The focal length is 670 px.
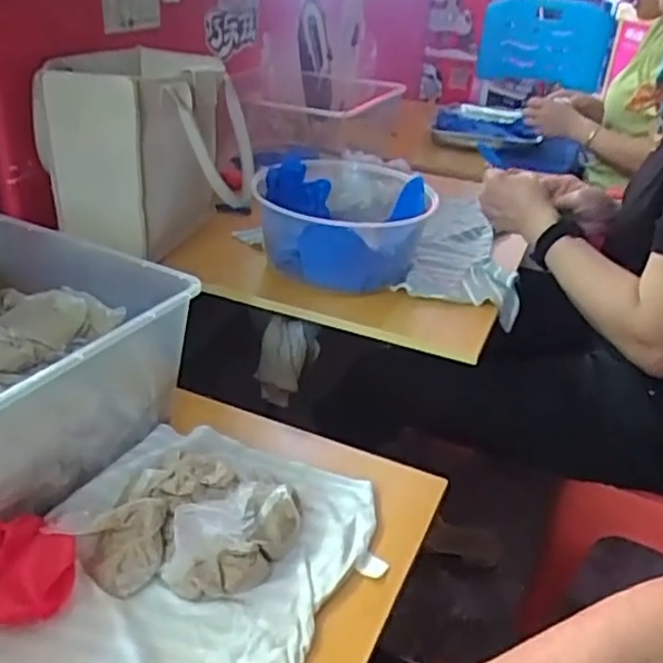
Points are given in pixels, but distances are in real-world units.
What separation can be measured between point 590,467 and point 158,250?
0.708 meters

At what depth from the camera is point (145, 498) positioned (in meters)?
0.506

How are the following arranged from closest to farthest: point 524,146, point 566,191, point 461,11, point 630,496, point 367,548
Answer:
1. point 367,548
2. point 630,496
3. point 566,191
4. point 524,146
5. point 461,11

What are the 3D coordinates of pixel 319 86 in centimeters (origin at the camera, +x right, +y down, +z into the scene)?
(-2.4, -50.8, 139.1)

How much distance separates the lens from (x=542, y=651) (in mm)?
350

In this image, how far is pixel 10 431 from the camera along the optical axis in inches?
18.82

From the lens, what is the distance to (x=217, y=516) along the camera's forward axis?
451 mm

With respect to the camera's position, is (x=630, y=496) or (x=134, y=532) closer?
(x=134, y=532)

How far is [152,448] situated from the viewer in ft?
1.959

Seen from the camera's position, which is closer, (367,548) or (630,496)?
(367,548)

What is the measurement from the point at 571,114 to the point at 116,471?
1.305 meters

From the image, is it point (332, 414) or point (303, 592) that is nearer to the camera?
point (303, 592)

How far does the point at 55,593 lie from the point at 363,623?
0.705 feet

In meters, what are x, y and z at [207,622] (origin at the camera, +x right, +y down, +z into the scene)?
(-0.086, 0.201, 0.465)

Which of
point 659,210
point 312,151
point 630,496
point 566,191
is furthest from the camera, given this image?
point 312,151

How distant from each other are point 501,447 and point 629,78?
0.870 meters

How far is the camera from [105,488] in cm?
55.4

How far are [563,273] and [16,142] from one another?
689 mm

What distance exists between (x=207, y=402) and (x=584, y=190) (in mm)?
628

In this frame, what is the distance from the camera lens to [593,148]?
1.440m

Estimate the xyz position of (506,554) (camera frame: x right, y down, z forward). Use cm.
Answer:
(30.5, 38.8, 117.0)

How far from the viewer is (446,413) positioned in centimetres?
102.3

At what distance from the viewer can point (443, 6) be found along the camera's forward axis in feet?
7.392
